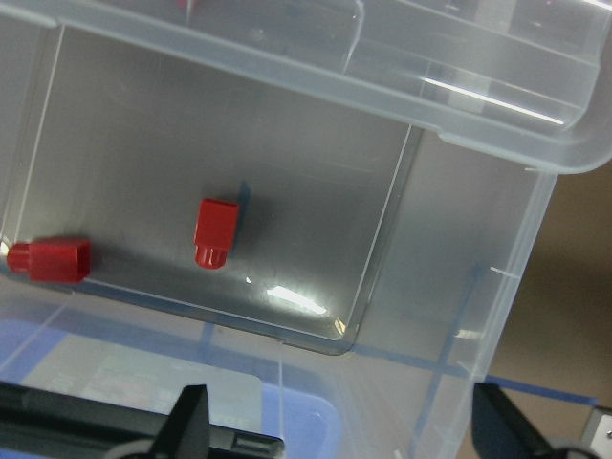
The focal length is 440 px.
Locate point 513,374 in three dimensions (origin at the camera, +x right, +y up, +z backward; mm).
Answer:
(215, -153, -465)

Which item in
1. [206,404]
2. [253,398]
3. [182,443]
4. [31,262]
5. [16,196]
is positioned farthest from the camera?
[16,196]

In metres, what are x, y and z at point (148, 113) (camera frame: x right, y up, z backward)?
(-0.138, 0.099, -0.377)

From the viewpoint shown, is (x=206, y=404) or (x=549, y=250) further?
(x=549, y=250)

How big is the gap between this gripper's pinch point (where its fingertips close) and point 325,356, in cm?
27.7

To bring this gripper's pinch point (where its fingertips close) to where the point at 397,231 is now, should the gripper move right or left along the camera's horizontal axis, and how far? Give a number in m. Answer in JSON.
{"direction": "right", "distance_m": 0.071}

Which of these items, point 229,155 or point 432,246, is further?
point 432,246

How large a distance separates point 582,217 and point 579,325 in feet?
0.379

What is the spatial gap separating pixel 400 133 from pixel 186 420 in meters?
0.338

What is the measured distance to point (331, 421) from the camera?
32.6cm

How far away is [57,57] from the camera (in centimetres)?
36.2

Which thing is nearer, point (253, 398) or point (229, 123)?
point (253, 398)

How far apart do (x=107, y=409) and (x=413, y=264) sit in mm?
289

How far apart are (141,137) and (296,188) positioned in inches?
5.57

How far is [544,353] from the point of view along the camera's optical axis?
465 mm

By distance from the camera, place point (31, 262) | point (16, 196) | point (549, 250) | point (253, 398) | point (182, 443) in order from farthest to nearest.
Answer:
1. point (549, 250)
2. point (16, 196)
3. point (31, 262)
4. point (253, 398)
5. point (182, 443)

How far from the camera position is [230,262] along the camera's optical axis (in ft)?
1.332

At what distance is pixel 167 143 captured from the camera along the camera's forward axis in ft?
1.256

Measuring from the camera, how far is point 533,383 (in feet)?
1.538

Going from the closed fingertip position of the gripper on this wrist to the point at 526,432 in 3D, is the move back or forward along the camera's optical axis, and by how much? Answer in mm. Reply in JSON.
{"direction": "back", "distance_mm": 47}

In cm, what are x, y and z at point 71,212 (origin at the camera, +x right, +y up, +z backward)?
(-20.6, 1.4, -38.1)

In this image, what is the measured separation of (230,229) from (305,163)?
0.092 metres

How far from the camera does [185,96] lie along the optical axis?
1.243 ft

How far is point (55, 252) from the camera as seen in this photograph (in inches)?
13.85

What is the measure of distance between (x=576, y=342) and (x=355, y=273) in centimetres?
25.6

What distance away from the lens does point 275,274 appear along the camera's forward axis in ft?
1.355

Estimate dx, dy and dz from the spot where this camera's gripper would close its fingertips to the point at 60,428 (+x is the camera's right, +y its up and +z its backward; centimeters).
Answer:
(-14.6, -4.9, -7.7)
